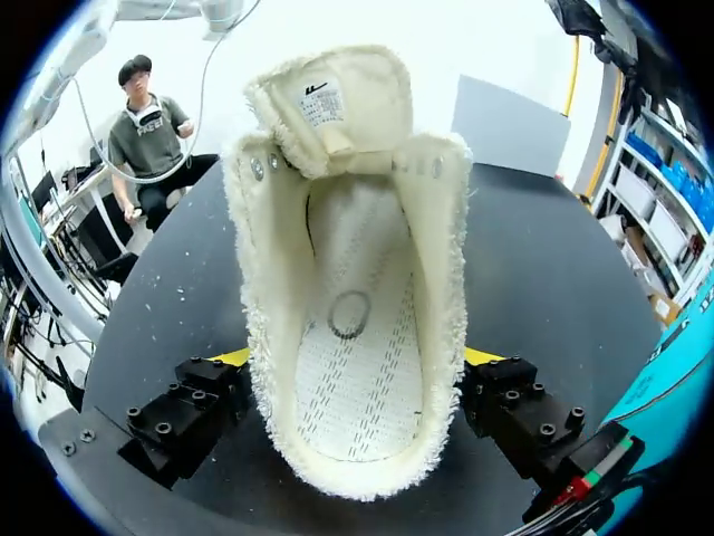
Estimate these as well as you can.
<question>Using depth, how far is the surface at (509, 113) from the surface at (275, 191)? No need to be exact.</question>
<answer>37 cm</answer>
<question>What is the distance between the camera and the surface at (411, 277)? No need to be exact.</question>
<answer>15 cm</answer>
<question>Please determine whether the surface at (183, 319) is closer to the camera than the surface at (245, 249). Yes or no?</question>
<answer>No</answer>
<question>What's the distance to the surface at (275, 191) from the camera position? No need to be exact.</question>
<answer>10 cm</answer>
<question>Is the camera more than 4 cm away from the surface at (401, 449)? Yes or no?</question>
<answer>Yes</answer>
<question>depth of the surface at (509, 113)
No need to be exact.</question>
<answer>26 cm</answer>
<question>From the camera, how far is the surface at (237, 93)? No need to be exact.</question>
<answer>108 cm</answer>
